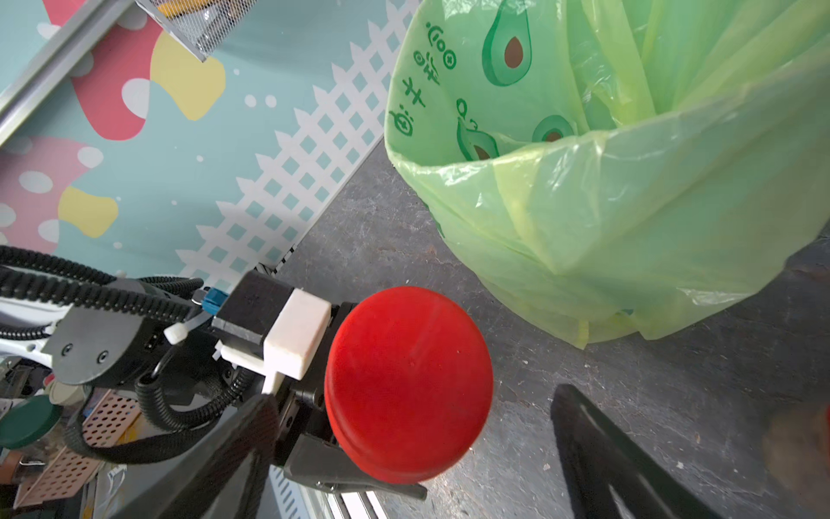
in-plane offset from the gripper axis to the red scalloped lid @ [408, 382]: Left: 0.1 centimeters, up: 0.2 centimeters
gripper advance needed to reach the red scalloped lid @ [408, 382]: 1.1 centimeters
